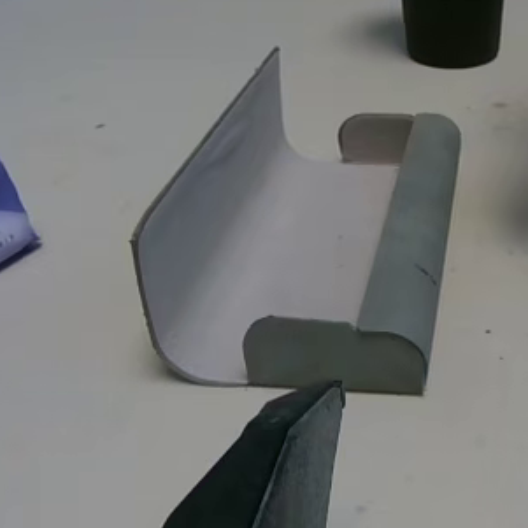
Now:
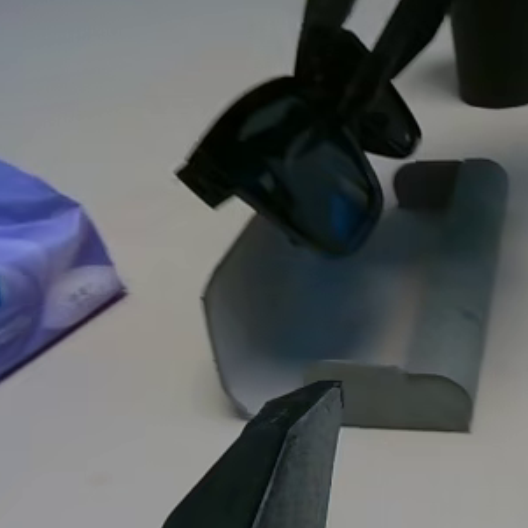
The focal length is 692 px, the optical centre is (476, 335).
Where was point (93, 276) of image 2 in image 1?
[2, 223]
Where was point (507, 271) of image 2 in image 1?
[460, 231]
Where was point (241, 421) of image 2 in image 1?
[173, 382]
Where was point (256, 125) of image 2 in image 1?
moved
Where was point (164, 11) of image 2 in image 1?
out of view
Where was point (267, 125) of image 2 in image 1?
moved
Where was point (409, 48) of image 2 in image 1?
moved
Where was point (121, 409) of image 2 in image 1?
[36, 367]
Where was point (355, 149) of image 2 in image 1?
moved
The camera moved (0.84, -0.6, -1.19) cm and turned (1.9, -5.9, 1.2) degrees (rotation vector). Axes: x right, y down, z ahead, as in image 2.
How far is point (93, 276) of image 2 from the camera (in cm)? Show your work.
Match in image 1: (2, 223)
Lens distortion: too large to triangulate
Depth by eye ≈ 28.3 cm
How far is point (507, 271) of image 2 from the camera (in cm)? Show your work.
Match in image 1: (460, 231)
Lens distortion: small
Corrected for the turn = (460, 231) rotated by (-1.9, 5.9, -1.2) degrees = (529, 254)
Parallax in x = 529 - 507 = 22 px
Pixels from centre = 529 - 476 = 53 px
Depth = (focal length * move right - pixels from centre * move ahead) / parallax = (692 * 0.84 - 53 * (-1.19)) / 22 = (581.28 - (-63.07)) / 22 = 644.35 / 22 = 29.3 cm
